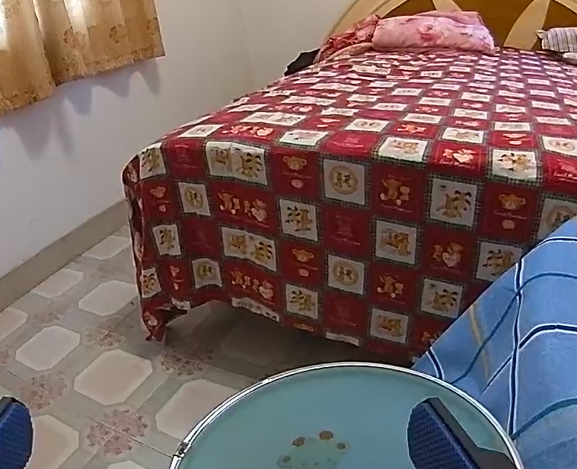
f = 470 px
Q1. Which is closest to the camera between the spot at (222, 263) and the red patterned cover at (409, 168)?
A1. The red patterned cover at (409, 168)

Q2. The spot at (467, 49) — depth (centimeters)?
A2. 196.0 centimeters

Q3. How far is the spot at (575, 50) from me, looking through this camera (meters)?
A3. 1.838 meters

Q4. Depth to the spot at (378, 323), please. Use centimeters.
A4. 94.5 centimeters

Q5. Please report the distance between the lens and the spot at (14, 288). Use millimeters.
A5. 1546 millimeters

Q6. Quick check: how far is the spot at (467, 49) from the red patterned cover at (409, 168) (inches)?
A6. 60.9 inches

